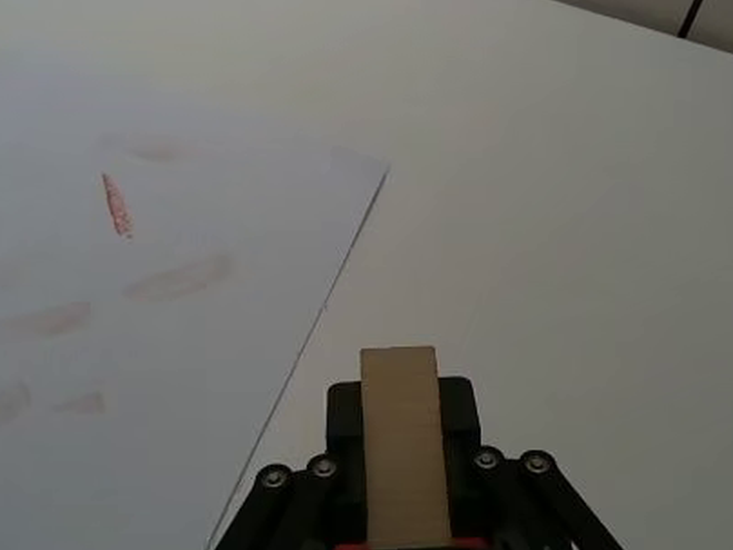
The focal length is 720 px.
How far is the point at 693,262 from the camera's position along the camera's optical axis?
31.0cm

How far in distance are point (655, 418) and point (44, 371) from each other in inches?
8.95

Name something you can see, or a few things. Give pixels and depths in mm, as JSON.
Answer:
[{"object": "stamp", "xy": [401, 445], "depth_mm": 160}]

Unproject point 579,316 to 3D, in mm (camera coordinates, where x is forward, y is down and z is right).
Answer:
(293, 17, 87)

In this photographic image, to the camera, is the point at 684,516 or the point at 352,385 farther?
the point at 684,516

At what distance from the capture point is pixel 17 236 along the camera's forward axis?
29.6cm

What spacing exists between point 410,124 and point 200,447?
179mm

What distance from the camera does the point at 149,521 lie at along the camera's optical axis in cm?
23.9

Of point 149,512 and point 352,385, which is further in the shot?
point 149,512

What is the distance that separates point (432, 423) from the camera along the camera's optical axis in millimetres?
162

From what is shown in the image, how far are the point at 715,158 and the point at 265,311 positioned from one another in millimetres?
229

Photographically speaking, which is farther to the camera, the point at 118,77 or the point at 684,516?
the point at 118,77

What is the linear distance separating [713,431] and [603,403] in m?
0.042

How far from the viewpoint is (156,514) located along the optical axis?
0.791 ft

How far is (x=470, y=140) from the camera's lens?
340 mm

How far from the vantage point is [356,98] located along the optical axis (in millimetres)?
350

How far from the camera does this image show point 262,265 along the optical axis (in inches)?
11.65

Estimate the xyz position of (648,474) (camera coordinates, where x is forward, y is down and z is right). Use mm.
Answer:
(260, 71, 101)
